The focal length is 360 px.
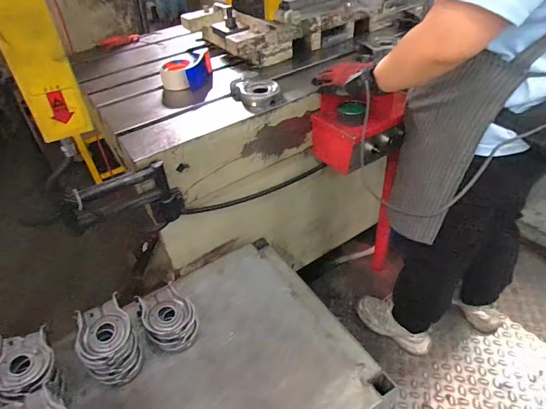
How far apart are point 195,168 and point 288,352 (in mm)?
454

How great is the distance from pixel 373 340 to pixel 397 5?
112.7 centimetres

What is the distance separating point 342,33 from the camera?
3.706ft

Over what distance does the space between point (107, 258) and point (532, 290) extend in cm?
144.5

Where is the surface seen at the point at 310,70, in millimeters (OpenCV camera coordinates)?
(104, -375, 1019)

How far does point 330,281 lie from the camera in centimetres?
143.9

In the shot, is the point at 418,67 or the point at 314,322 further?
the point at 314,322

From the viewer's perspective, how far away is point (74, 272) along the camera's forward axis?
2.546 ft

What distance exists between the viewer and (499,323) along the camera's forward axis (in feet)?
4.18

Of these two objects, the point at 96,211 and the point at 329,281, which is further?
the point at 329,281

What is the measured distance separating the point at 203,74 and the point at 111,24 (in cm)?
56.0

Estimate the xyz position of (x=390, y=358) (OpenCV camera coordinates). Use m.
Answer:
(0.385, 0.507, 1.209)

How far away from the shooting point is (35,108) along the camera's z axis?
503 millimetres

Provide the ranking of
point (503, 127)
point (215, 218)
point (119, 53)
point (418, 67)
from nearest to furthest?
1. point (418, 67)
2. point (503, 127)
3. point (215, 218)
4. point (119, 53)

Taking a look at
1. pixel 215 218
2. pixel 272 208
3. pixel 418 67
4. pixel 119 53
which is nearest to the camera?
pixel 418 67

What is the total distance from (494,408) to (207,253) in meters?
0.94

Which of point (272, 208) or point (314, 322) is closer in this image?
point (314, 322)

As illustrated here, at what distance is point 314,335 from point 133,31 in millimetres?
1272

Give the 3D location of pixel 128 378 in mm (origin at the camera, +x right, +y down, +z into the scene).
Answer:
(-304, 365, 748)

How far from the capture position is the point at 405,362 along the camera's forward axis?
1.18 meters

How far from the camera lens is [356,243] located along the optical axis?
1.44 metres

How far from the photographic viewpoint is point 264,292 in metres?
0.91

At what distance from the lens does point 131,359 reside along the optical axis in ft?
2.44
